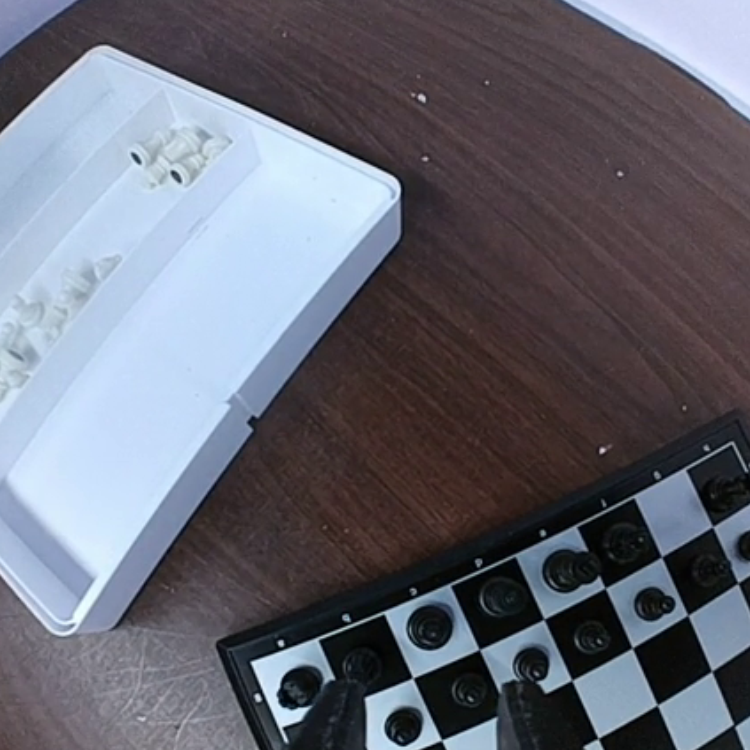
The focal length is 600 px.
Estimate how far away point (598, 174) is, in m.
0.35
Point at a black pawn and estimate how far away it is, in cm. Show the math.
Position in the image: (431, 625)
Edge pixels: (406, 627), (451, 627)
Size in pixels = 451 - 406 = 45 px
Real size: about 1.9 cm
Depth = focal length * real size / size in pixels = 600 * 1.9 / 45 = 25.3 cm
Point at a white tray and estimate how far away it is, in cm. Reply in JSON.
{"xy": [100, 456], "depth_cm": 28.2}
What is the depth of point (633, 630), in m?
0.25
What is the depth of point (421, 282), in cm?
32.0
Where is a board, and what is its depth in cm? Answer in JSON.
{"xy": [715, 711], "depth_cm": 23.3}
